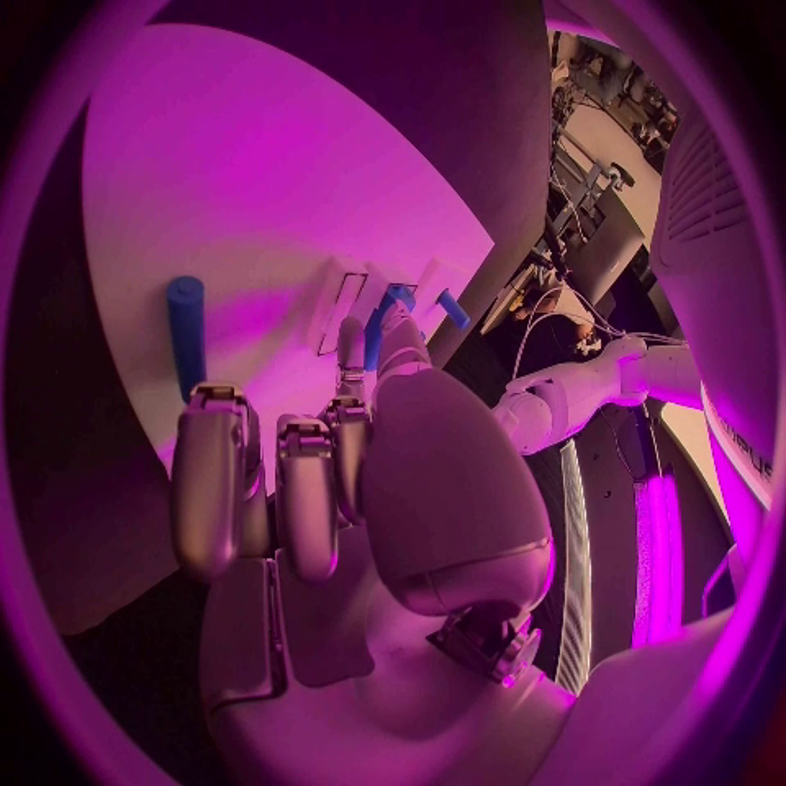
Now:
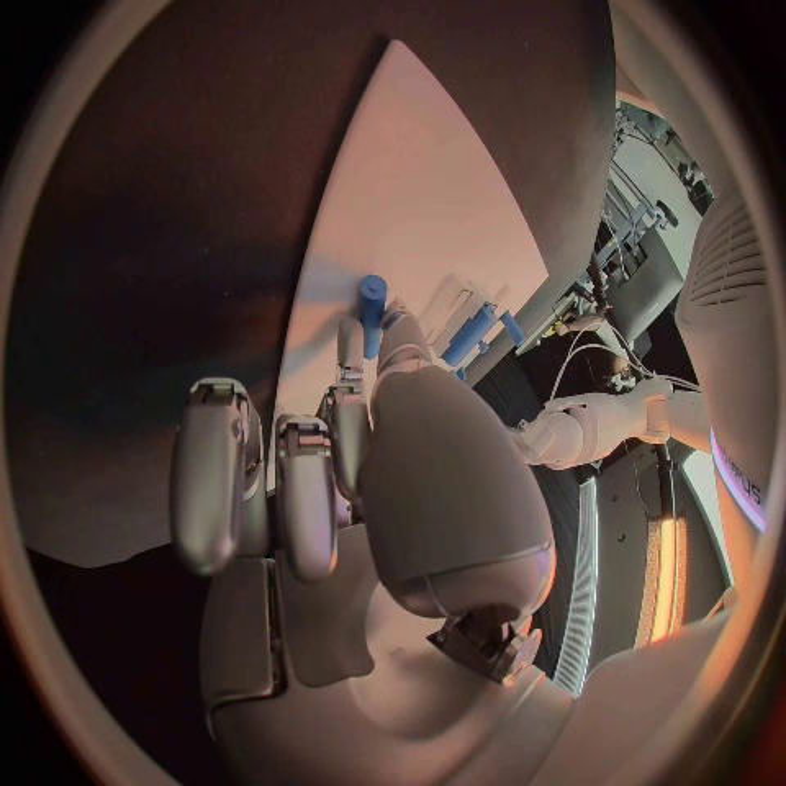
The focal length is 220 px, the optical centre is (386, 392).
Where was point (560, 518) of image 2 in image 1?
[545, 487]
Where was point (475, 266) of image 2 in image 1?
[368, 246]
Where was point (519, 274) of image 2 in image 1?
[450, 247]
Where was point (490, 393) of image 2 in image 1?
[459, 378]
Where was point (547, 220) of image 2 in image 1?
[473, 173]
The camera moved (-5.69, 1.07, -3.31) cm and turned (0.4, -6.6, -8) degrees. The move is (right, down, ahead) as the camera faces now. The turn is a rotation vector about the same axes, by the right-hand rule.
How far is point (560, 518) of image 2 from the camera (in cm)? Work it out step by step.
Same point in image 1: (545, 487)
Lens distortion: too large to triangulate
Depth ≈ 178.4 cm
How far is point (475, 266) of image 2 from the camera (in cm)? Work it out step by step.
Same point in image 1: (368, 246)
Lens distortion: too large to triangulate
Depth ≈ 15.4 cm
